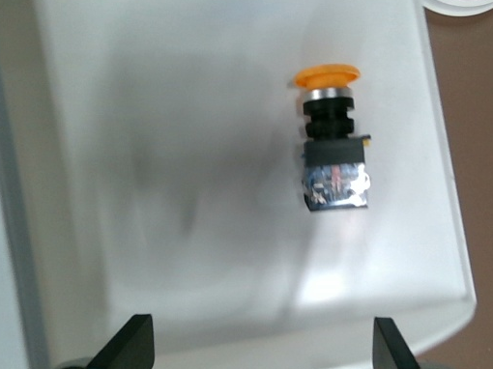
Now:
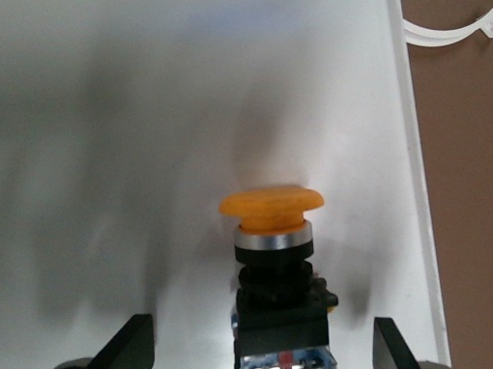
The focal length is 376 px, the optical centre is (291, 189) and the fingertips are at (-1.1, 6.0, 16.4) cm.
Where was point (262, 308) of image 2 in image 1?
[319, 139]
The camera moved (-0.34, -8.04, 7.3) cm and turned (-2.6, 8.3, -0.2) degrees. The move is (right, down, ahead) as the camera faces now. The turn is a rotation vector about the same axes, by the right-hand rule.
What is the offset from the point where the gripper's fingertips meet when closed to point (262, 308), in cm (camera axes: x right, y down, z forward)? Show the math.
Same point in image 1: (319, 139)
Lens distortion: small
Corrected for the turn = (319, 139) rotated by (2.6, -8.3, 0.2) degrees = (265, 122)
Disparity in y = 122 - 308 = -186 px
Pixels from centre = 122 - 189 = -67 px
Depth = (focal length * move down - pixels from centre * move ahead) / disparity = (376 * (-8.04) - (-67) * 7.3) / (-186) = (-3023.04 - (-489.1)) / (-186) = -2533.94 / (-186) = 13.6 cm
Right of the camera = (x - centre x) * depth / focal length = (262 - 291) * 13.6 / 376 = -1.0 cm
Down from the camera = (y - centre y) * depth / focal length = (308 - 189) * 13.6 / 376 = 4.3 cm
Offset = (right, down, depth) - fingertips = (-1.0, 4.3, 13.6) - (-1.1, 6.0, 16.4) = (0.1, -1.7, -2.8) cm
Between the fingers? no
